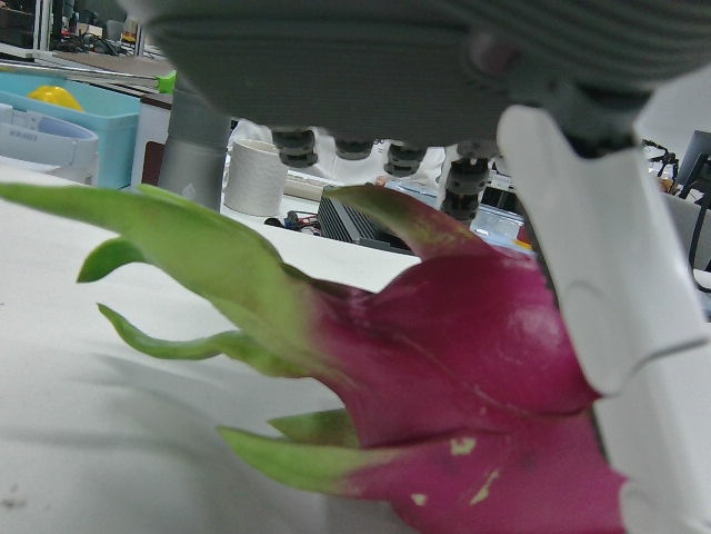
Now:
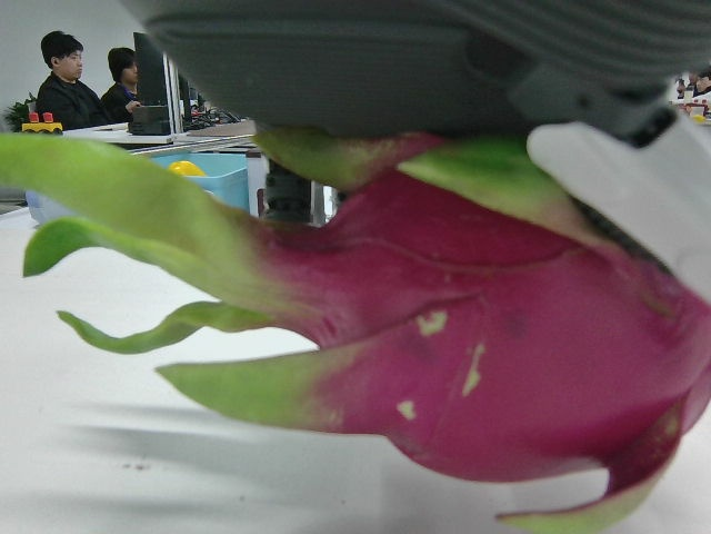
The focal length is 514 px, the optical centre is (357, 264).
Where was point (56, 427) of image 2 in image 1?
out of view
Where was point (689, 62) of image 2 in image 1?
on the gripper
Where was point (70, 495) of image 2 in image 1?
out of view
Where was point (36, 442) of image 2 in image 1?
out of view
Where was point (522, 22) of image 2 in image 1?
on the gripper
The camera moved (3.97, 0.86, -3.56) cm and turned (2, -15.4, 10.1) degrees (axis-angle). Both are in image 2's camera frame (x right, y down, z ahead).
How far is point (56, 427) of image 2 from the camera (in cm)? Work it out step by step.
Same point in image 1: out of view, so can't triangulate
Depth by eye ≈ 22.2 cm
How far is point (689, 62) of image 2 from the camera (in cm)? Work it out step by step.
Same point in image 1: it moves with the camera, so can't triangulate
Depth by eye ≈ 6.9 cm
